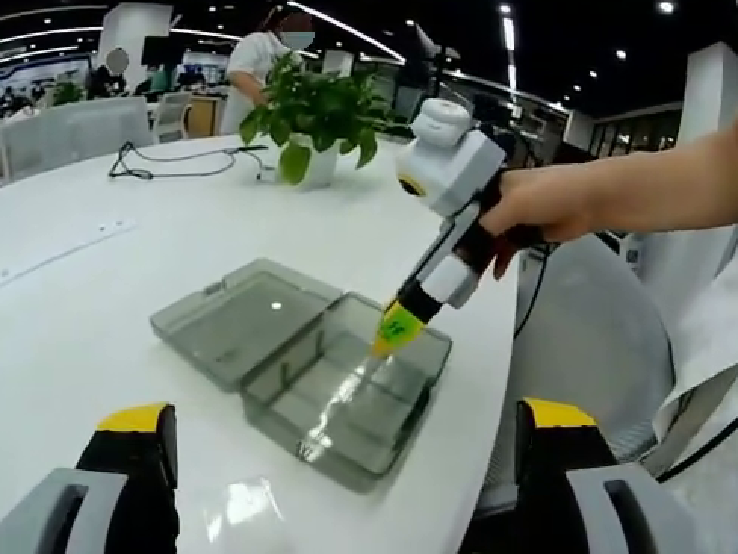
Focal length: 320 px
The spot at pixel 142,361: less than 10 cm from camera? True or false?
False.
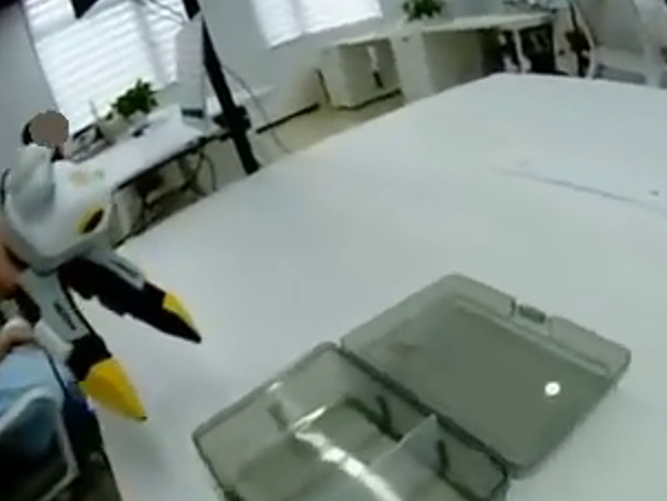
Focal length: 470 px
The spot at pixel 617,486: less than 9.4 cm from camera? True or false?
False.
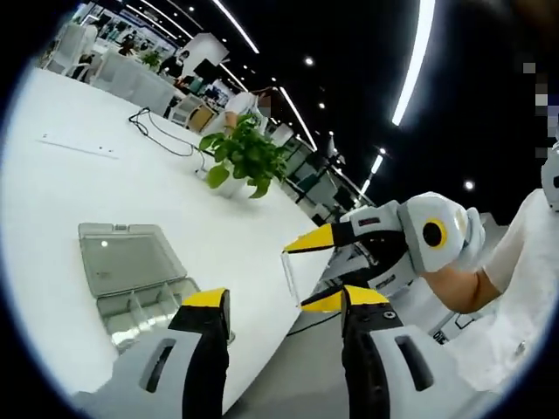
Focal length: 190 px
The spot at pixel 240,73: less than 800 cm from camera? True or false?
True.
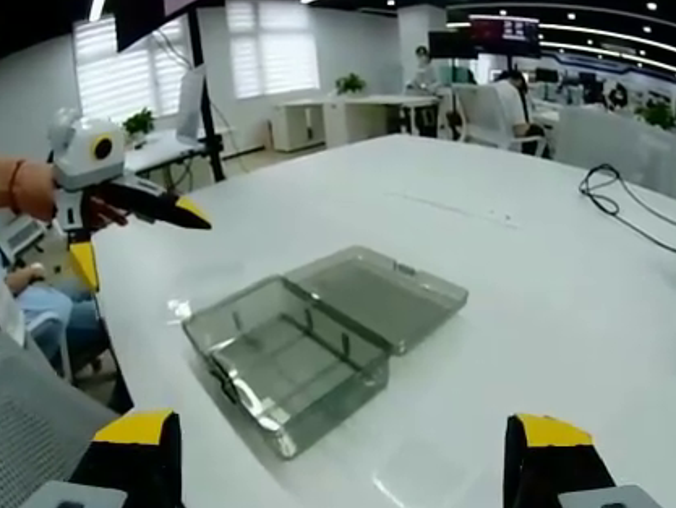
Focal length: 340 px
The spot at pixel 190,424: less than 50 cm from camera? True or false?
True.
